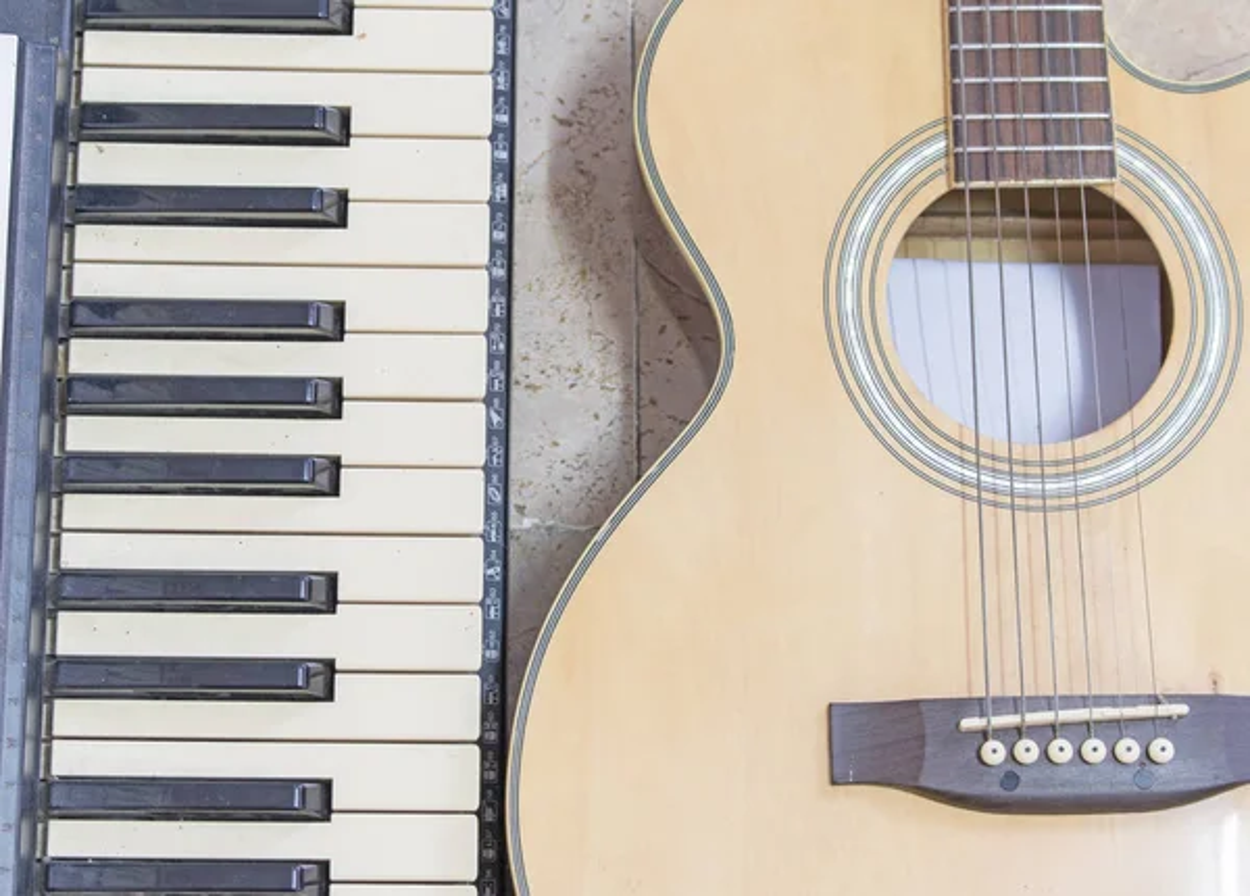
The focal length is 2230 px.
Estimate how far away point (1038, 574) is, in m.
0.726
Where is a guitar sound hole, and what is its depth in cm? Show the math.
Position in the image: (1030, 311)
Endpoints: (888, 284), (1169, 338)
Size in pixels = √((1169 - 888)² + (338 - 284)²) = 286 px
Physical size ≈ 10.3 cm
Distance = focal length · physical size / size in pixels = 2230 · 10.3 / 286 = 80.3 cm
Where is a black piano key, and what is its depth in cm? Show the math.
Position in the image: (188, 678)
Endpoints: (48, 678), (332, 680)
Size in pixels = √((332 - 48)² + (680 - 678)²) = 284 px
Physical size ≈ 9.5 cm
Distance = focal length · physical size / size in pixels = 2230 · 9.5 / 284 = 74.6 cm
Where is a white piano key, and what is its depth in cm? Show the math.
Position in the image: (294, 719)
Endpoints: (53, 724), (478, 707)
Size in pixels = √((478 - 53)² + (724 - 707)²) = 425 px
Physical size ≈ 14.3 cm
Distance = focal length · physical size / size in pixels = 2230 · 14.3 / 425 = 75.0 cm
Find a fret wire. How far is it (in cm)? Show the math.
Position in the image: (1036, 148)
Endpoints: (953, 151), (1113, 148)
Size in pixels = √((1113 - 953)² + (151 - 148)²) = 160 px
Physical size ≈ 5.5 cm
Distance = focal length · physical size / size in pixels = 2230 · 5.5 / 160 = 76.7 cm
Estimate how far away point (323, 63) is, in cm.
77.8
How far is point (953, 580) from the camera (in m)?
0.725
